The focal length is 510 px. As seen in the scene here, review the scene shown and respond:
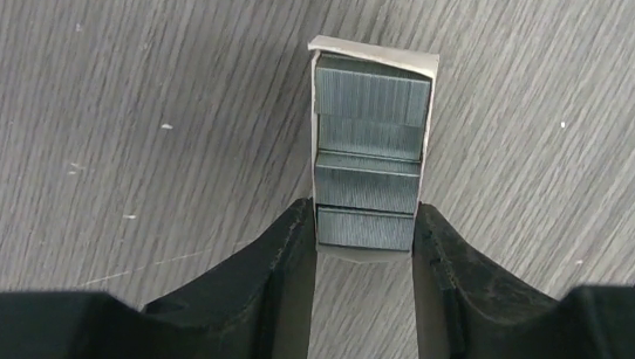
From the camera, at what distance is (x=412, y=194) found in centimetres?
12.7

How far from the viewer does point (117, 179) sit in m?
0.168

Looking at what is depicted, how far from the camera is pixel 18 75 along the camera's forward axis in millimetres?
156

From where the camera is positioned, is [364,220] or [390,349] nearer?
[364,220]

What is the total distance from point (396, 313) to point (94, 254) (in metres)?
0.106

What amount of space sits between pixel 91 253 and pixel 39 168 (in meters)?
0.033

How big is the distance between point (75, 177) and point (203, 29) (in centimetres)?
6.4

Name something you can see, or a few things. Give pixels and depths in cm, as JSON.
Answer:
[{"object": "staples", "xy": [370, 164], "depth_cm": 12.5}, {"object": "white paper tray", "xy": [375, 53], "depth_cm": 11.6}]

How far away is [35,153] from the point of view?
166 millimetres

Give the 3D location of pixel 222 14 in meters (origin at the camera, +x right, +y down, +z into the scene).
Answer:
(-0.027, -0.047, 0.146)

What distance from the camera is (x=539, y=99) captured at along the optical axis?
151mm

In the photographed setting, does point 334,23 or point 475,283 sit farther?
point 334,23

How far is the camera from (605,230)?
0.168 meters

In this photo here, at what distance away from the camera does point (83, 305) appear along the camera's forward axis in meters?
0.035

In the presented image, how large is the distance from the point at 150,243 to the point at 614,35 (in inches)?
6.40

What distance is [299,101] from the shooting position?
6.09 inches

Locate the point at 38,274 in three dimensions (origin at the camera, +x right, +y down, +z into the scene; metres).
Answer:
(-0.094, 0.032, 0.183)
